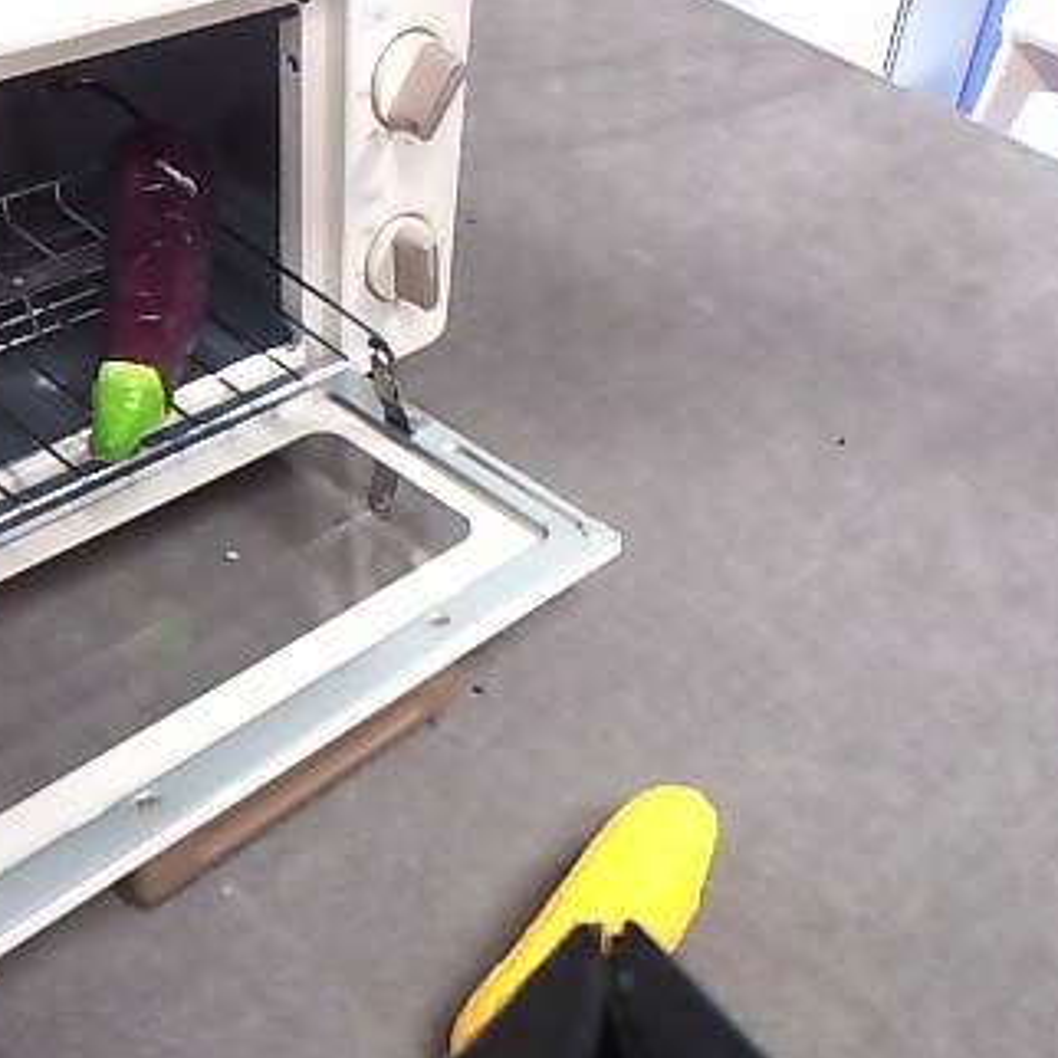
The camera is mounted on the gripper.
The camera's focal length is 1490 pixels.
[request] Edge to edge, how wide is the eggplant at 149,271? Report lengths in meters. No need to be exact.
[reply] 0.04
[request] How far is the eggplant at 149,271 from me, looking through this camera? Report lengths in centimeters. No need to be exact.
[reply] 54
